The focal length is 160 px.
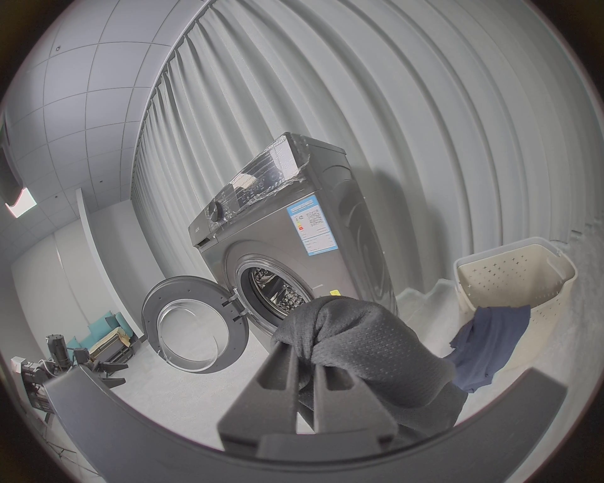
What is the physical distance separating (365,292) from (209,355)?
0.681m

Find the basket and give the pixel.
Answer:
(522,276)

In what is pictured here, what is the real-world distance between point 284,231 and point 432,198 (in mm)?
741

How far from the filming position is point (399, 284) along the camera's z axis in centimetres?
83.2

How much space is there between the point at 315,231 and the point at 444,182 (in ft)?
2.234

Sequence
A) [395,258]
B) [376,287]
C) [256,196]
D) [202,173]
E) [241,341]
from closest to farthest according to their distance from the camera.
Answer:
1. [256,196]
2. [376,287]
3. [241,341]
4. [395,258]
5. [202,173]

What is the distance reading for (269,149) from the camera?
289 mm

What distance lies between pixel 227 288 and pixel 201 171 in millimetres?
1043

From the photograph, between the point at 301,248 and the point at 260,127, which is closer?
the point at 301,248

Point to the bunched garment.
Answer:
(365, 347)

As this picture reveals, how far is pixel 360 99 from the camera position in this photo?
21.18 inches

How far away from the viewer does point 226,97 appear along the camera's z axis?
798 millimetres

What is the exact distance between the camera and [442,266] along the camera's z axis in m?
0.726

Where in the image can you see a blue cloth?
(490,343)

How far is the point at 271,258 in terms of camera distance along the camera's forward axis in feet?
1.392

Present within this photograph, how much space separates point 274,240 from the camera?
1.234 feet

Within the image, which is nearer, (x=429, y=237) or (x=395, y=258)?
(x=429, y=237)

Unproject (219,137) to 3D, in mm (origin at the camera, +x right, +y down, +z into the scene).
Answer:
(-599, -743, 982)

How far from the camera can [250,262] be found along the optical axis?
0.466m

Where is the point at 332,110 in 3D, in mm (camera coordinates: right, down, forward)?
(143, -623, 650)
